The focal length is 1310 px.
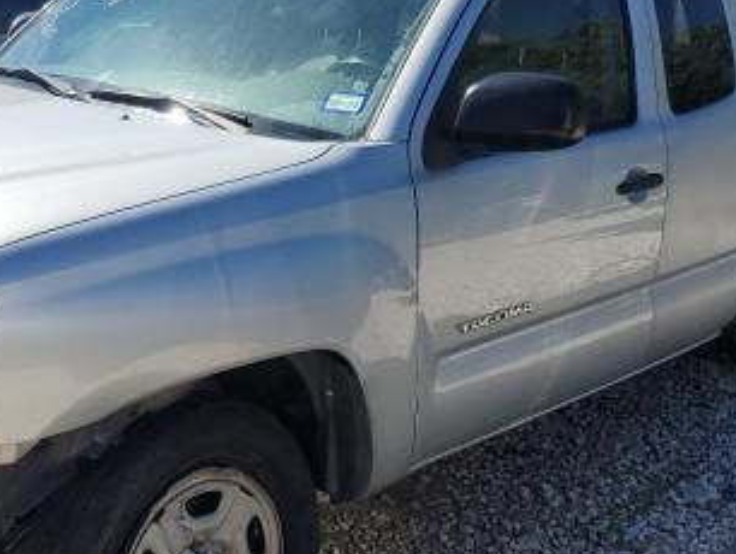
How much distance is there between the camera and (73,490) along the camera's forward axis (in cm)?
271

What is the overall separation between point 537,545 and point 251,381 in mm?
1370

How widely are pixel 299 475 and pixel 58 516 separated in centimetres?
62

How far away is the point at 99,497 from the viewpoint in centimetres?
269

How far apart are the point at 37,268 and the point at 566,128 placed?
4.80ft

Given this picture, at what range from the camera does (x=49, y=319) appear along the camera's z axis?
245 cm

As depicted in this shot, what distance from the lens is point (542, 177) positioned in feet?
11.8

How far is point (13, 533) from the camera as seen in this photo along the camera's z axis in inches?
108

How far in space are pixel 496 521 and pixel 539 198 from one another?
3.81 ft

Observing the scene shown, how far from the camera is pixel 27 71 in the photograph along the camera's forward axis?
386cm

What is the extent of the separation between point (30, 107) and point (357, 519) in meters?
1.64

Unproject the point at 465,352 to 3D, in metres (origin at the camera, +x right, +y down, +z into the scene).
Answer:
(0.25, 0.20, 3.47)

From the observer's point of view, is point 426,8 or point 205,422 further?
point 426,8

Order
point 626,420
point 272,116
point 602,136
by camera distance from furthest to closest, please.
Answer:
point 626,420
point 602,136
point 272,116

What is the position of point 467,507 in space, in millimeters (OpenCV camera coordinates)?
(321, 745, 4286)

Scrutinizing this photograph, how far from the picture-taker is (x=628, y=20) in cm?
415

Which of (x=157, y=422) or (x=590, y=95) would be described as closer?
(x=157, y=422)

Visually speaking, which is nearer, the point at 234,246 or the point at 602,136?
the point at 234,246

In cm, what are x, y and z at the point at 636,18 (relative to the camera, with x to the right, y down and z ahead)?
(83, -81, 417)

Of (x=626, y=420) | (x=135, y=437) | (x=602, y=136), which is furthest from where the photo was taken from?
(x=626, y=420)

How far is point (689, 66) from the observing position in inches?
173

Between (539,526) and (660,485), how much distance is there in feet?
2.07

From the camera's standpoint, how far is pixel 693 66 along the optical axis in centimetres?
443
